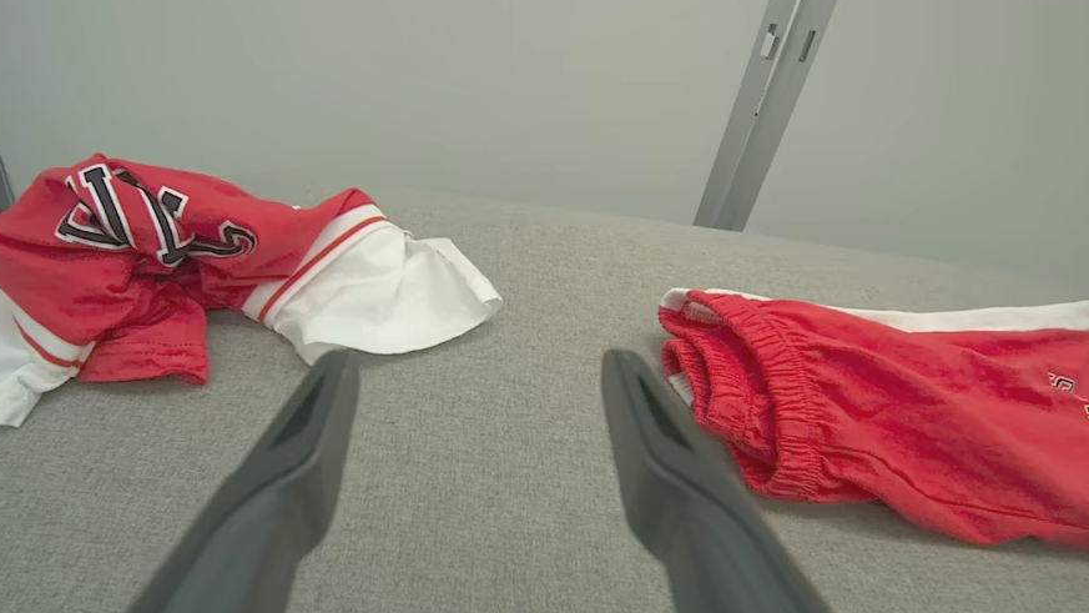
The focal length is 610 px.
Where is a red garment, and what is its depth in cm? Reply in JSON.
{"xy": [130, 244], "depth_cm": 27.8}
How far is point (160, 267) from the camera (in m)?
0.30
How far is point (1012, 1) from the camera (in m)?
0.67
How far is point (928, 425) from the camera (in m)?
0.26
